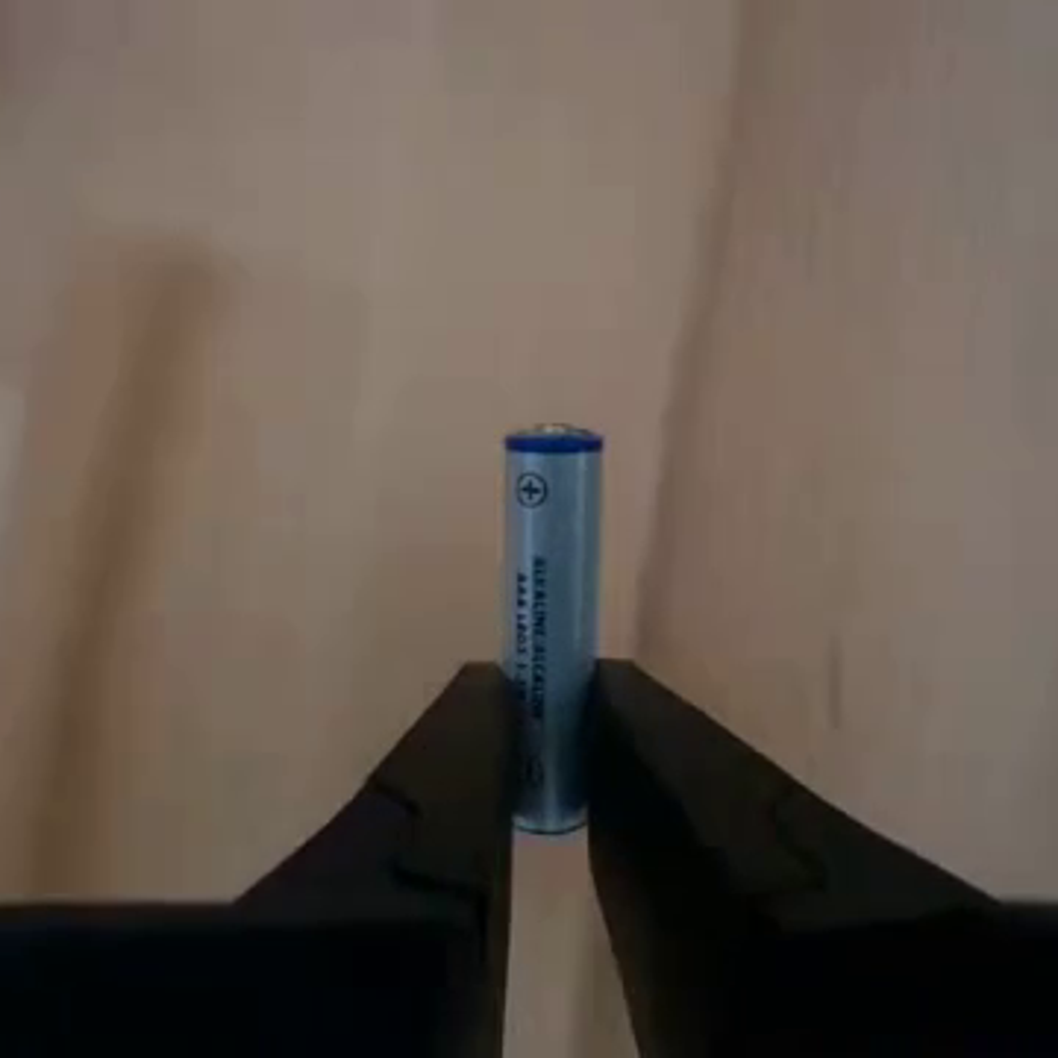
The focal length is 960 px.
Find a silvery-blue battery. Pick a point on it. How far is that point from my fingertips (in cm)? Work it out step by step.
Where the fingertips would meet: at (541, 704), depth ~ 11.0 cm
Silvery-blue battery: at (551, 601), depth ~ 9.8 cm
Forward = object depth - fingertip depth = 9.8 - 11.0 = -1.2 cm
Right of the fingertips ~ 0.0 cm
Down from the fingertips ~ -1.3 cm
Distance = sqrt(forward**2 + right**2 + down**2) = sqrt((-1.2)**2 + 0.0**2 + (-1.3)**2) = 1.8 cm
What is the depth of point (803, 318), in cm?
14.6
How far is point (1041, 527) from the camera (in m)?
0.14
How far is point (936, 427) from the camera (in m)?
0.15
